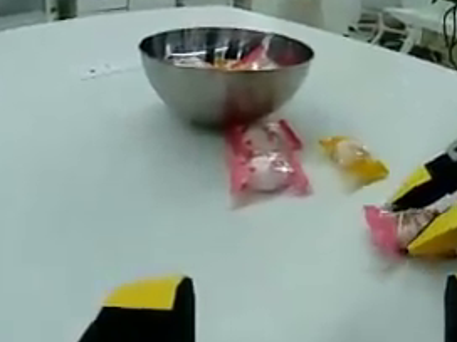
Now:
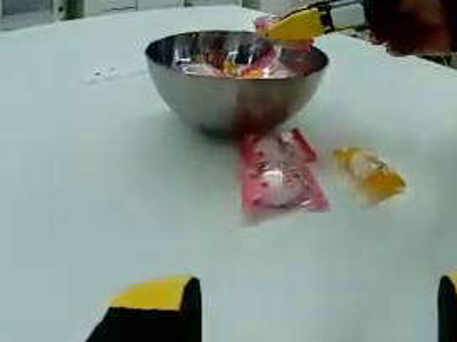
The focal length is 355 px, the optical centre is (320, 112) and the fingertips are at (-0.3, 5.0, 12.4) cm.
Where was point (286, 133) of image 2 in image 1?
[273, 123]
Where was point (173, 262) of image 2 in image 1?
[166, 253]
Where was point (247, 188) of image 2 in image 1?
[236, 175]
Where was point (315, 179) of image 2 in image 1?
[301, 166]
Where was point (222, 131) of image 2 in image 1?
[212, 122]
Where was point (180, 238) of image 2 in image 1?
[172, 228]
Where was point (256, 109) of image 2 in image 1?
[244, 101]
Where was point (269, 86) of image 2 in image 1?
[257, 78]
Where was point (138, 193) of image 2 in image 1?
[132, 183]
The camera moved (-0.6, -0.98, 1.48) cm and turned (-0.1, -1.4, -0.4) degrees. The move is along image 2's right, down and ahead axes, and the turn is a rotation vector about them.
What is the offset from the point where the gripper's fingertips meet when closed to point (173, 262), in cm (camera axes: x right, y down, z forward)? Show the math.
Match in image 1: (166, 253)
Lens distortion: too large to triangulate
Estimated depth ≈ 20.8 cm
Right of the camera ≈ -9.8 cm
Down from the camera ≈ 10.1 cm
From the fingertips = (right, down, depth) − fingertips = (-9.8, 10.1, 20.8) − (-0.3, 5.0, 12.4) = (-9.5, 5.1, 8.4) cm
Is that point where the fingertips would close? no
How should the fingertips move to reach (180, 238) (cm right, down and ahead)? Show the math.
Match in image 1: (172, 228)
Lens distortion: too large to triangulate
Estimated depth ≈ 22.9 cm
Right of the camera ≈ -10.0 cm
Down from the camera ≈ 9.1 cm
From the fingertips = (right, down, depth) − fingertips = (-10.0, 9.1, 22.9) − (-0.3, 5.0, 12.4) = (-9.7, 4.1, 10.5) cm
Is that point where the fingertips would close? no
